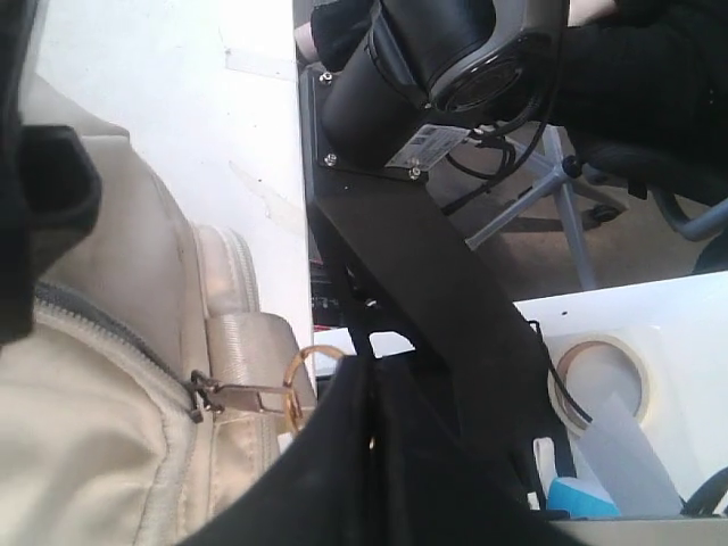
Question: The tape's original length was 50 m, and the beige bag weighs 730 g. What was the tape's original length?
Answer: 50 m

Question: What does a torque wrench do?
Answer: It tightens a bolt or nut to a set torque.

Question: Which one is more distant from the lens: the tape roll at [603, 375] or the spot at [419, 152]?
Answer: the tape roll at [603, 375]

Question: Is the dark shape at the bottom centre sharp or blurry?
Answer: Blurry

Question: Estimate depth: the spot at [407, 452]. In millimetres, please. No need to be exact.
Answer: 80mm

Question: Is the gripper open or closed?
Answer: It looks open

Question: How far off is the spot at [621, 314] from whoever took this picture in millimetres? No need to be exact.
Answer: 567mm

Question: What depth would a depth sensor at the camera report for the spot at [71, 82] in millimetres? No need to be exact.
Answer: 376mm

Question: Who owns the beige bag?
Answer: Can't tell from the photo

